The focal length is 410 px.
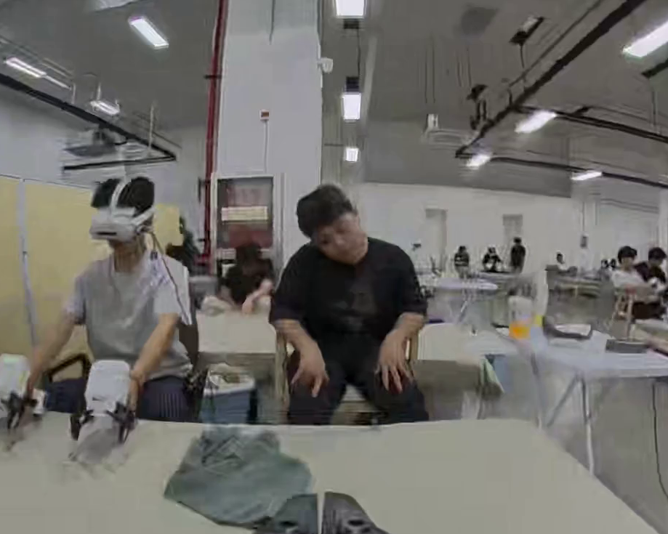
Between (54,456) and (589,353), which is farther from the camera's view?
(589,353)

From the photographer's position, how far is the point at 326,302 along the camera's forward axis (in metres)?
1.51

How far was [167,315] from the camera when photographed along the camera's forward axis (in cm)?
131.0

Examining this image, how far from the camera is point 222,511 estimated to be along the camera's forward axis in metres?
0.64

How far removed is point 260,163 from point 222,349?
8.520ft

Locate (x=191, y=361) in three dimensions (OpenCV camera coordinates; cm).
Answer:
(-55.4, 35.8, 151.1)

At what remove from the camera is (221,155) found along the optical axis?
4072mm

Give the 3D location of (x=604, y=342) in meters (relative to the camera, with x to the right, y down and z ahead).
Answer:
(0.857, 0.212, 1.115)

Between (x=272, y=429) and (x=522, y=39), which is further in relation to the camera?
(x=522, y=39)

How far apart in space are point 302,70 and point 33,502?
14.257 feet

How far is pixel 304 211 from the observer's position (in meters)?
1.38

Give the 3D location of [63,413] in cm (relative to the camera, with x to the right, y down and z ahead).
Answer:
(-83.1, 42.3, 103.2)

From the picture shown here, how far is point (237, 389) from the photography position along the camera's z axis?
1.78 metres

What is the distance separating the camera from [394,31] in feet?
22.96

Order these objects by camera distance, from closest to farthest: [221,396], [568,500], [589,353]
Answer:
[568,500]
[589,353]
[221,396]

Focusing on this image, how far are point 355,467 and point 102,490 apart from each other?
0.56 m

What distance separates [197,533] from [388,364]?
908 millimetres

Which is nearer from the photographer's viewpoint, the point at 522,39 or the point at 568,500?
the point at 568,500

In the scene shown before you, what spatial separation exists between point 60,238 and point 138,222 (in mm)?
1280

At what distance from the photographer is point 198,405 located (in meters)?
1.29

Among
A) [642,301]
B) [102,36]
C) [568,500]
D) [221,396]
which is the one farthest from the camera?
[102,36]

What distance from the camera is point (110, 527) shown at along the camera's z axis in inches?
22.11

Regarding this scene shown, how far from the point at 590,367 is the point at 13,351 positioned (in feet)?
7.61
